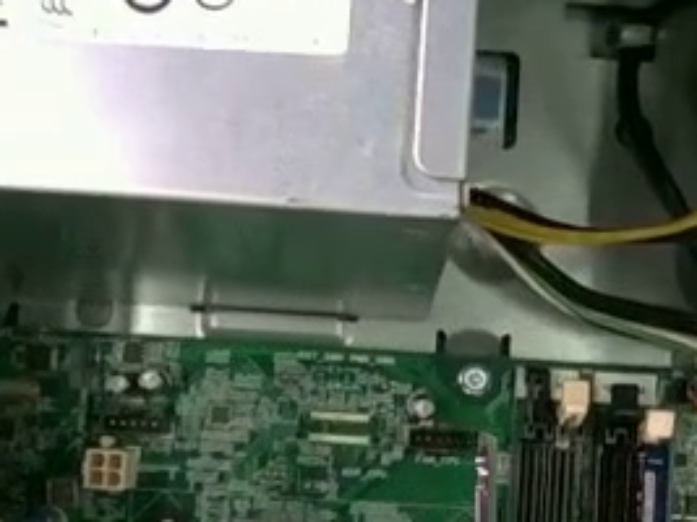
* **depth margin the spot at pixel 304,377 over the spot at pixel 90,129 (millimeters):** 138
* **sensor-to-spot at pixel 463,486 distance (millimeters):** 266
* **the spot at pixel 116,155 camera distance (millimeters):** 134
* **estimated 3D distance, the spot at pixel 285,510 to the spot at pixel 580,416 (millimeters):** 80
